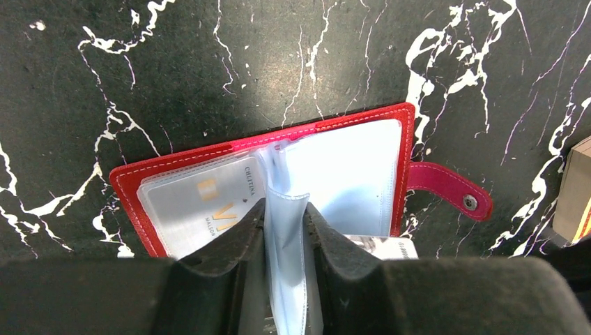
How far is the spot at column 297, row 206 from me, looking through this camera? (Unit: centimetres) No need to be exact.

Approx. 13 centimetres.

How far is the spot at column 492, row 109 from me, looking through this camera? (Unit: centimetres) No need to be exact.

Approx. 19 centimetres.

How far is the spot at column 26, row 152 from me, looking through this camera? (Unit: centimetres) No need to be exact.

Approx. 13 centimetres.

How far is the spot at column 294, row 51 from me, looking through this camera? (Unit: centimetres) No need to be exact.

Approx. 13 centimetres.

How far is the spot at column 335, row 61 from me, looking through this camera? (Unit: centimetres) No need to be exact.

Approx. 14 centimetres.

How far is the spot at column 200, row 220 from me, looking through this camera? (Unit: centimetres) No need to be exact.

Approx. 16 centimetres.

